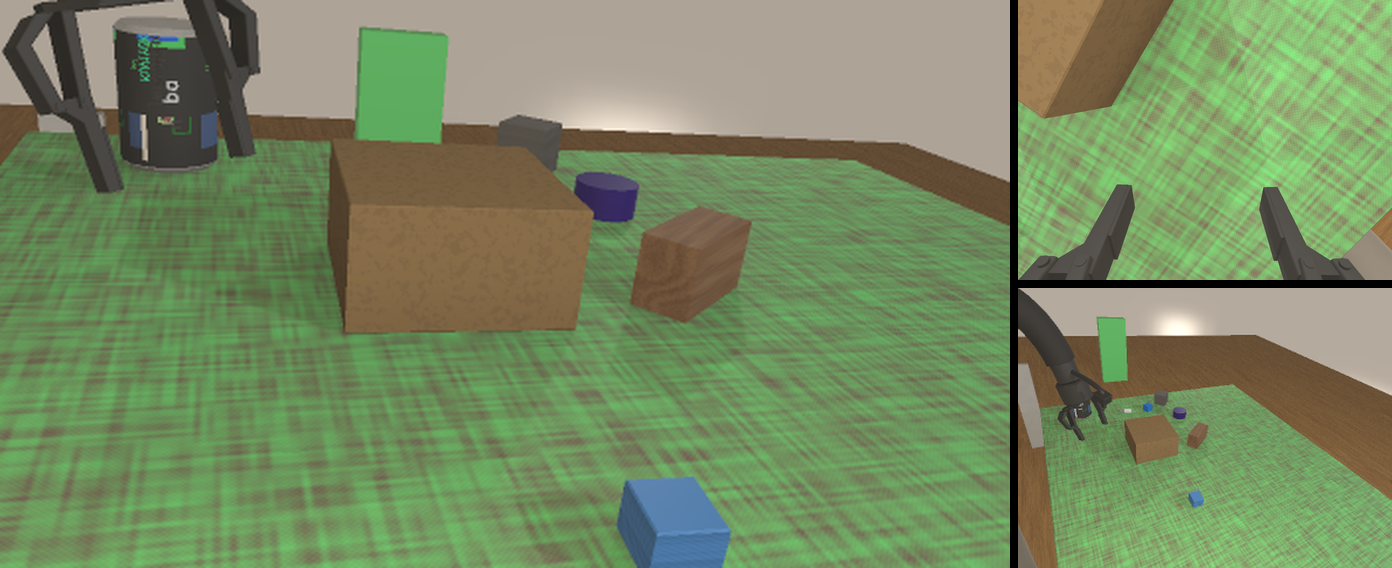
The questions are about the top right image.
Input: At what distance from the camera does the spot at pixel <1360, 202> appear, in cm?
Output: 18 cm
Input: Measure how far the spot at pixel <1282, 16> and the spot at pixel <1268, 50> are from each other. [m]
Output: 0.02 m
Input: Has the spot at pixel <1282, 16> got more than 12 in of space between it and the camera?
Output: nope
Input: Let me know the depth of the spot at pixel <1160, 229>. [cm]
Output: 21 cm
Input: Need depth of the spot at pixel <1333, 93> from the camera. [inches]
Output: 7 in
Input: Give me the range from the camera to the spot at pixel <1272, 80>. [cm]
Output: 17 cm
